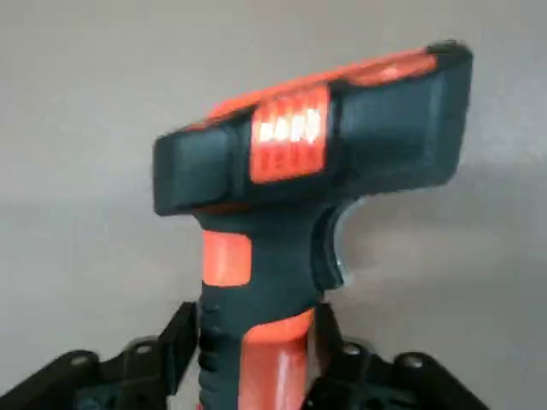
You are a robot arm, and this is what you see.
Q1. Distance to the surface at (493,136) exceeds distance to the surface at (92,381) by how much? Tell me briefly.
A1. Just about 4.9 cm.

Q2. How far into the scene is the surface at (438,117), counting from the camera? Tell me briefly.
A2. Roughly 8.1 cm.

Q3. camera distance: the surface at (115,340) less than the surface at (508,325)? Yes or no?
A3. no

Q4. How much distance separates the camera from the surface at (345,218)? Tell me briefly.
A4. Close to 15.4 cm.

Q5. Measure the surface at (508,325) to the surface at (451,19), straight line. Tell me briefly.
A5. Around 14.1 cm.

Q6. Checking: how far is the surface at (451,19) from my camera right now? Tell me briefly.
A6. 14.5 cm.

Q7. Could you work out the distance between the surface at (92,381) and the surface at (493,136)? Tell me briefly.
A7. approx 18.1 cm

